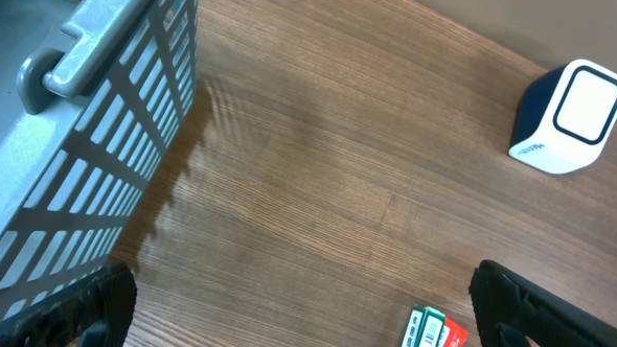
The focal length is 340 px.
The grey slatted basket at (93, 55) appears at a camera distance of 107 mm.
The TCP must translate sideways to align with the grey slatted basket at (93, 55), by 67 mm left.
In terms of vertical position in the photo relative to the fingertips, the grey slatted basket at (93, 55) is further up.
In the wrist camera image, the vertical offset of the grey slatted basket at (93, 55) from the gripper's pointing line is 55 mm up.
